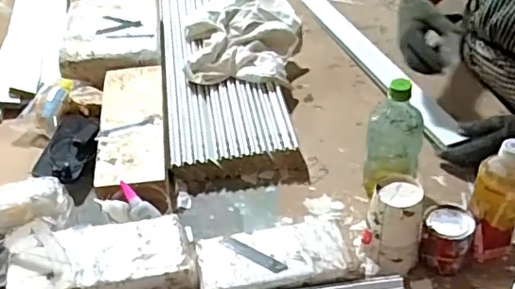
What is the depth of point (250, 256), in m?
0.72
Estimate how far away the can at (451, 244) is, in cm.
74.7
